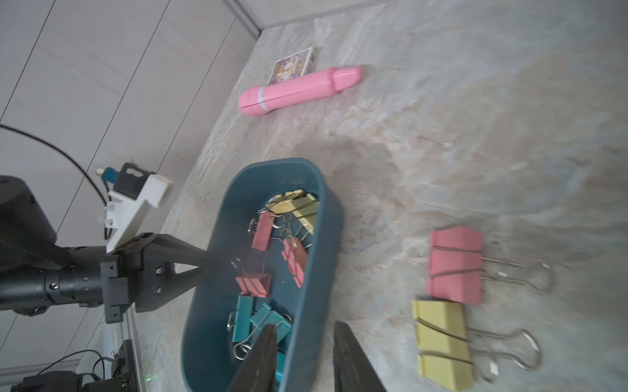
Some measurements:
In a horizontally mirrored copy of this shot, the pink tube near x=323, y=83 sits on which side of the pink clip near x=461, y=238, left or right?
Right
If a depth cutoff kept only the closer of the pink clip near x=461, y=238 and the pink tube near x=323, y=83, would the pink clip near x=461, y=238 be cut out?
No
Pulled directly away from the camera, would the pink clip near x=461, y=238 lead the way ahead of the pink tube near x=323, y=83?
No
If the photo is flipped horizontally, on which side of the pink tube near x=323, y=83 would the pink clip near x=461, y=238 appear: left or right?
Left
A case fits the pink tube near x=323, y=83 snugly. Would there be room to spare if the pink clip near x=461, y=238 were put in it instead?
Yes
